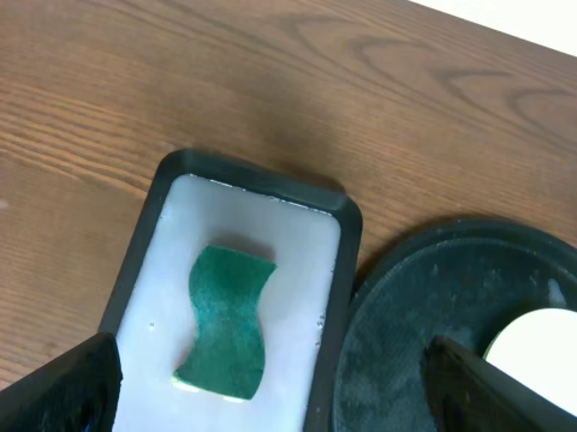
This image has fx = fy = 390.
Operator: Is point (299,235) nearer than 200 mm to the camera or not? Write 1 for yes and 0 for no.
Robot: 0
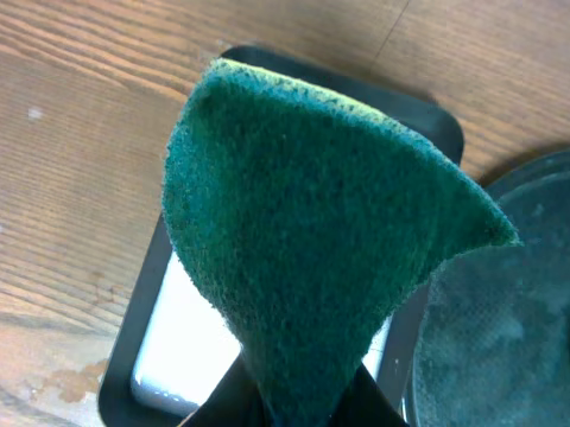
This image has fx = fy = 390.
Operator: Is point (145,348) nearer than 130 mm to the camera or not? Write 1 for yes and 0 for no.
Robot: 0
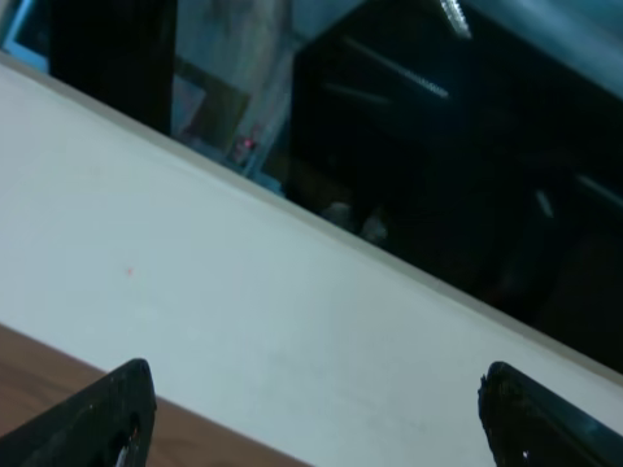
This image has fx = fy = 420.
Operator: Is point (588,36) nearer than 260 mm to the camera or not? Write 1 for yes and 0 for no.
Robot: 0
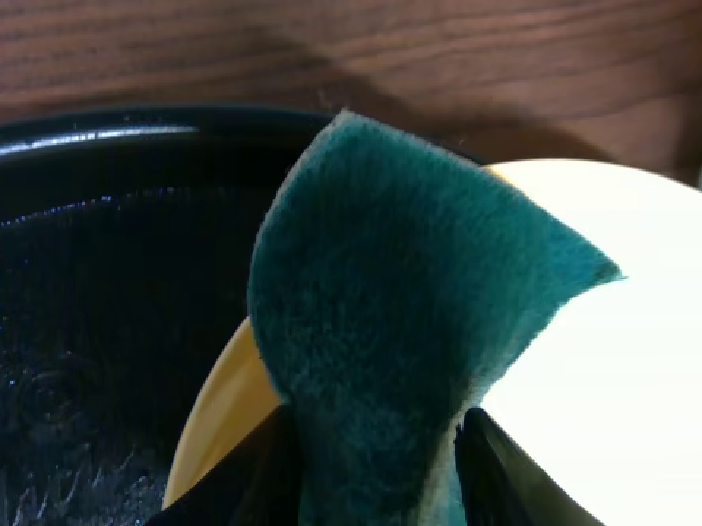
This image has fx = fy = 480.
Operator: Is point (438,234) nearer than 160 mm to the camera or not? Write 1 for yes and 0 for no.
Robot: 1
